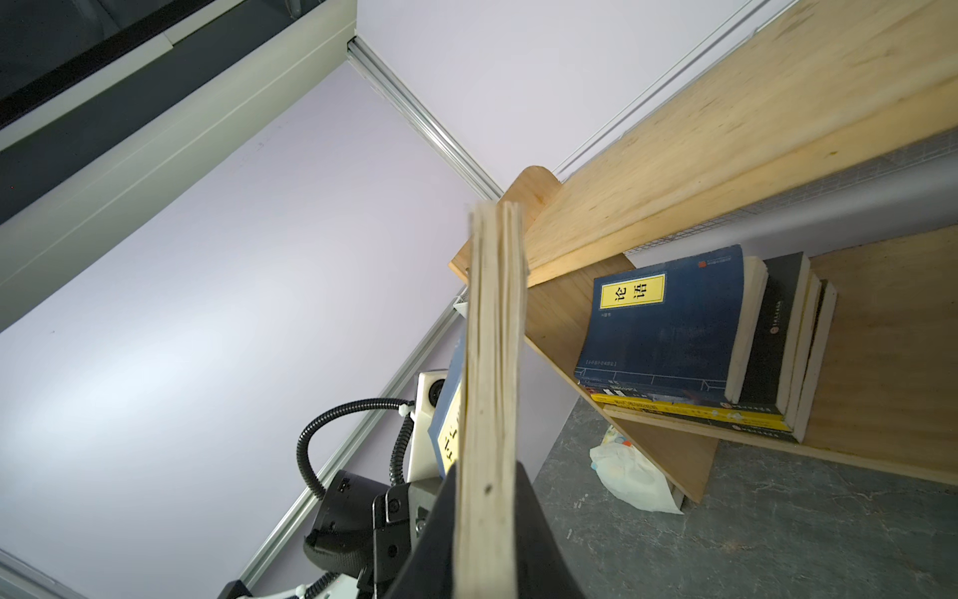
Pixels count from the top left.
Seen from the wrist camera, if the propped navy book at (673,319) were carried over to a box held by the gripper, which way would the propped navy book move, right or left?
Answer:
left
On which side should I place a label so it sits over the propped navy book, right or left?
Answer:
right
